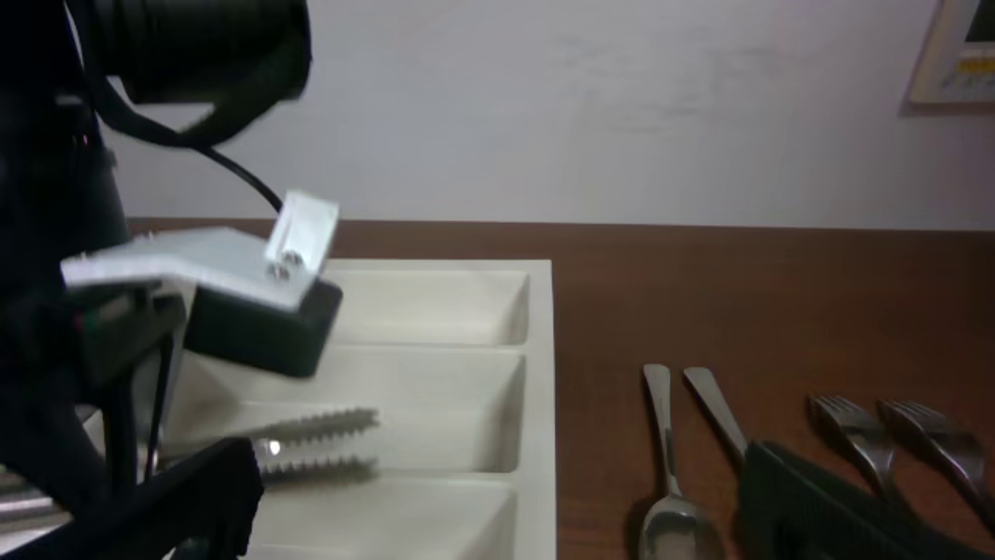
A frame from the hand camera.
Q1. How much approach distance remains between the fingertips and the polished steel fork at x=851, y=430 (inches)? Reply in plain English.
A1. The approach-axis offset between the TCP and the polished steel fork at x=851, y=430 is 6.6 in.

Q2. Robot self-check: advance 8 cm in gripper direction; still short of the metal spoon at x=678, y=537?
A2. Yep.

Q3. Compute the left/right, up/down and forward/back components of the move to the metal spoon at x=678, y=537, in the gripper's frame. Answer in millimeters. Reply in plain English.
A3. The TCP reaches the metal spoon at x=678, y=537 after a tool-frame translation of 95 mm right, 157 mm down and 108 mm forward.

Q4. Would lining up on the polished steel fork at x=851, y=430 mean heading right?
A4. Yep.

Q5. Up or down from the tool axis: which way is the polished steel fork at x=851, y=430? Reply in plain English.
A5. To aim directly at the polished steel fork at x=851, y=430, the end effector must shift, in its own frame, down.

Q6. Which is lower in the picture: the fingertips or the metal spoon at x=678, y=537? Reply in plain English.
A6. The metal spoon at x=678, y=537 is lower in the picture.

